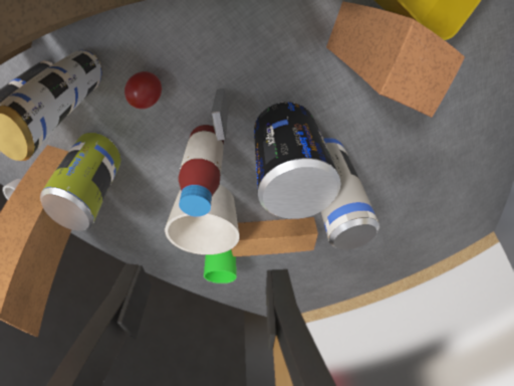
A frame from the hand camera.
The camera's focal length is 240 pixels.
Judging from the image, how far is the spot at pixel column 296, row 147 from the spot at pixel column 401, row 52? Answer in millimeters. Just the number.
111
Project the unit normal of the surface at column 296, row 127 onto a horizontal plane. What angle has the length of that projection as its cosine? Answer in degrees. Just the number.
0
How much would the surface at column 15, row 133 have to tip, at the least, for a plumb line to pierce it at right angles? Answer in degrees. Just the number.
1
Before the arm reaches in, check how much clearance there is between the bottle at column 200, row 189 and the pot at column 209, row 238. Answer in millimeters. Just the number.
43
